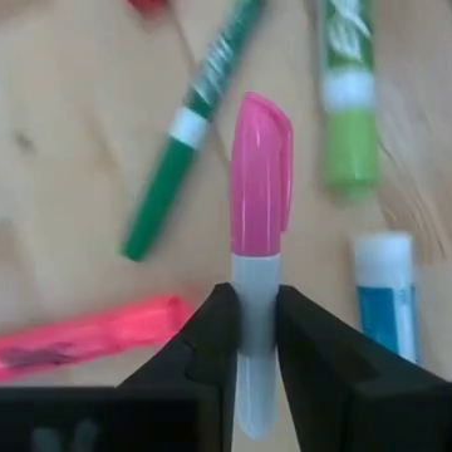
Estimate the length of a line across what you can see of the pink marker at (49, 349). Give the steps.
Real size: about 1.6 cm
Edges: (43, 327), (54, 368)
Size in pixels = sqrt((54 - 43)^2 + (368 - 327)^2) = 42 px
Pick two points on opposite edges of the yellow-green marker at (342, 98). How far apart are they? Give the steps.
Real size: about 1.6 cm
Edges: (321, 99), (373, 97)
Size in pixels = sqrt((373 - 321)^2 + (99 - 97)^2) = 52 px
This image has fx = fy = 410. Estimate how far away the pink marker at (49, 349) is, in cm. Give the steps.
Depth = focal length * real size / size in pixels = 410 * 1.6 / 42 = 15.6 cm
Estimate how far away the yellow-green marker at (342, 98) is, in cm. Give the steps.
Depth = focal length * real size / size in pixels = 410 * 1.6 / 52 = 12.6 cm
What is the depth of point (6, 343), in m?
0.155
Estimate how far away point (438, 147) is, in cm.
13.5
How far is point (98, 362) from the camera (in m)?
0.162
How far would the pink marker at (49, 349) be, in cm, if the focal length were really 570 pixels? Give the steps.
Depth = focal length * real size / size in pixels = 570 * 1.6 / 42 = 21.7 cm
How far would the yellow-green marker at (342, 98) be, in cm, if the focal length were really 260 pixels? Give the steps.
Depth = focal length * real size / size in pixels = 260 * 1.6 / 52 = 8.0 cm
